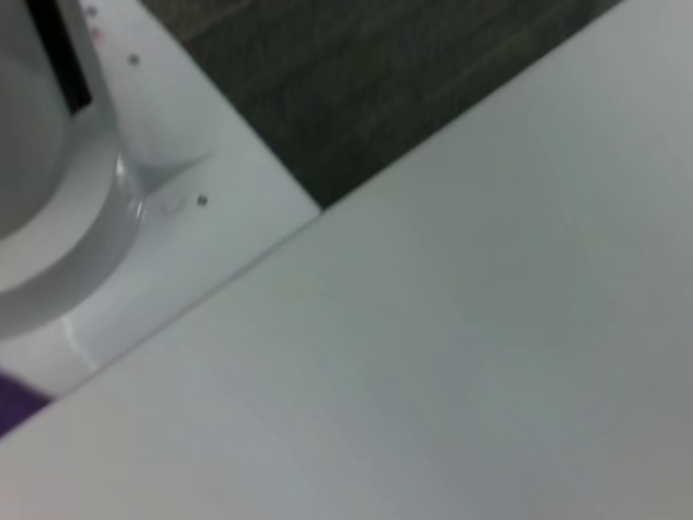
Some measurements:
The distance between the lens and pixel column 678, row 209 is 10 in.
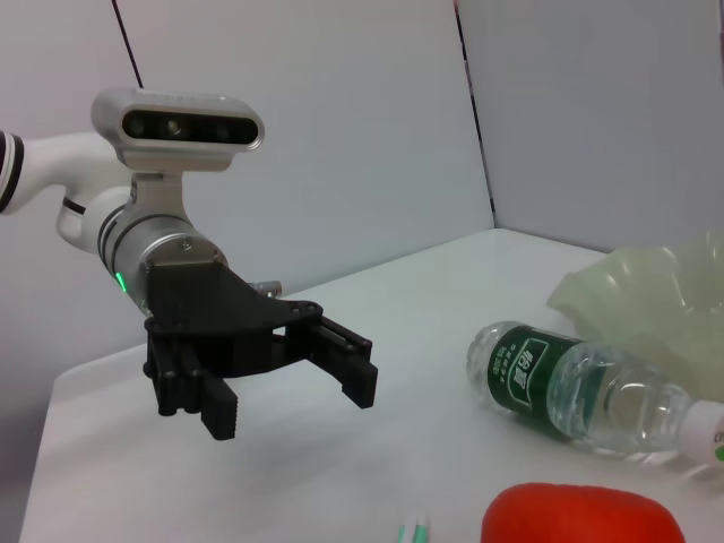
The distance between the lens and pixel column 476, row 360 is 19 in.
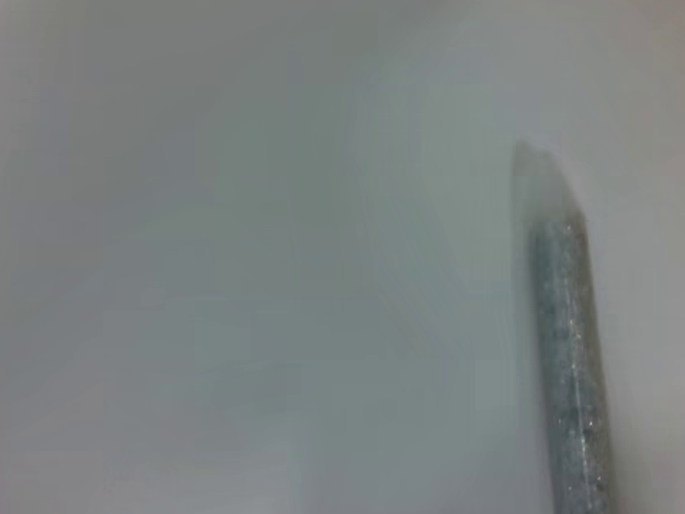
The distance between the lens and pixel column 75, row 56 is 10 in.
